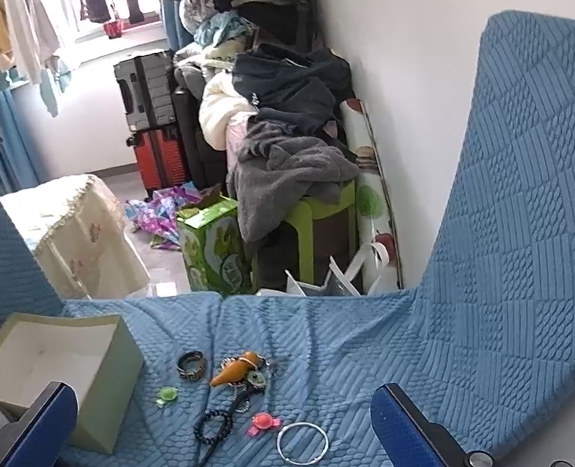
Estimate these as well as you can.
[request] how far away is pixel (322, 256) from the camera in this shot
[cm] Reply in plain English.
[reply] Pixel (322, 256) sits about 95.4 cm away.
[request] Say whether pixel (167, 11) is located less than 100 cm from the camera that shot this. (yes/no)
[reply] no
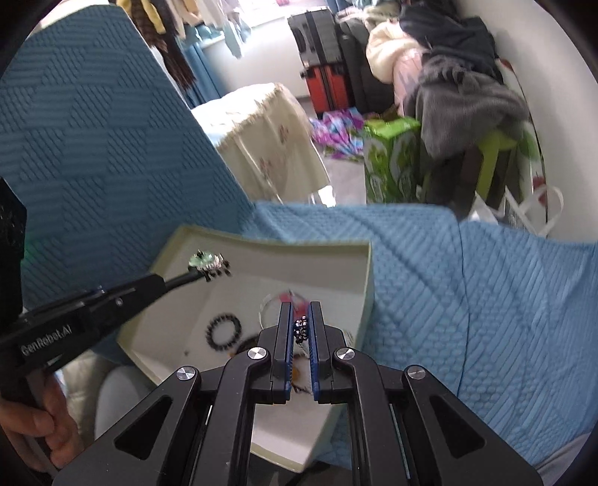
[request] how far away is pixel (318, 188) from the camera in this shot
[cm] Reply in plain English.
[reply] Pixel (318, 188) sits about 80.8 cm away.
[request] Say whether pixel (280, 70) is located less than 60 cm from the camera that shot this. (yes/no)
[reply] no
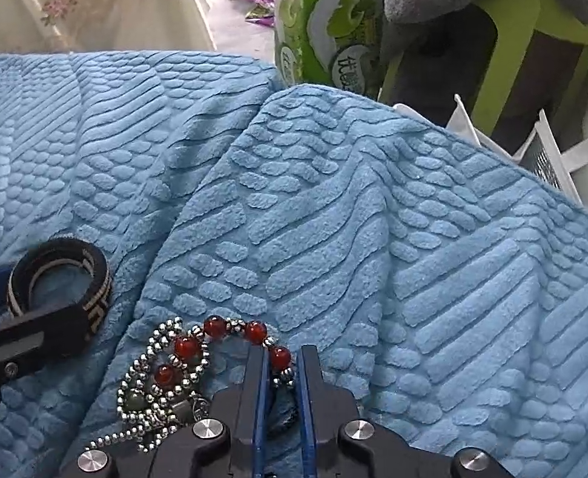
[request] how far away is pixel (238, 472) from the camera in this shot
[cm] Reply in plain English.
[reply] Pixel (238, 472) sits about 6.5 cm away.
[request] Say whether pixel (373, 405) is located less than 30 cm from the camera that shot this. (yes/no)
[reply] yes
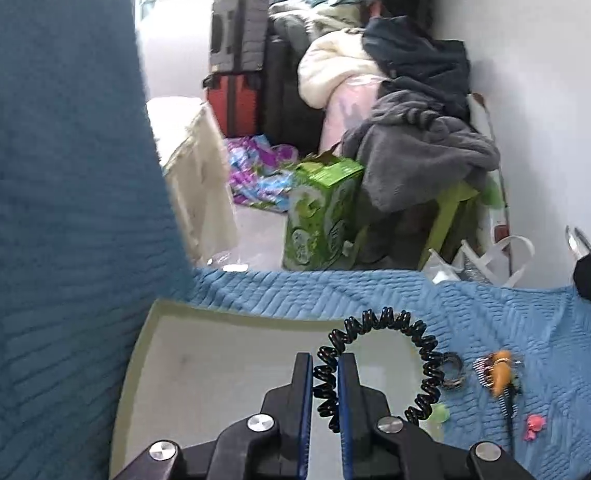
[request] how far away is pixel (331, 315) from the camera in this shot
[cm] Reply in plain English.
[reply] Pixel (331, 315) sits about 39.3 cm away.
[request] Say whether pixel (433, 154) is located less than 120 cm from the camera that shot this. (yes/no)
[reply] yes
